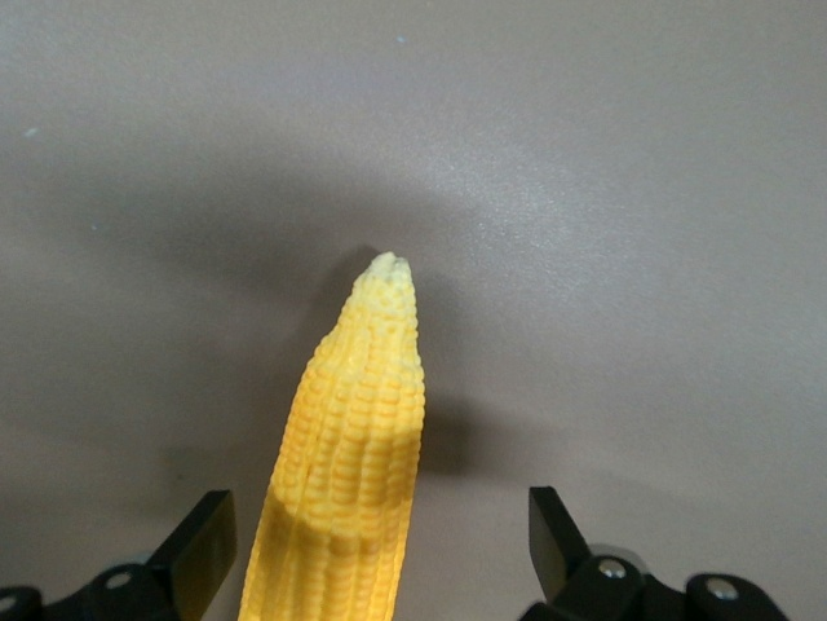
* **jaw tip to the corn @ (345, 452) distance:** 3.9 centimeters
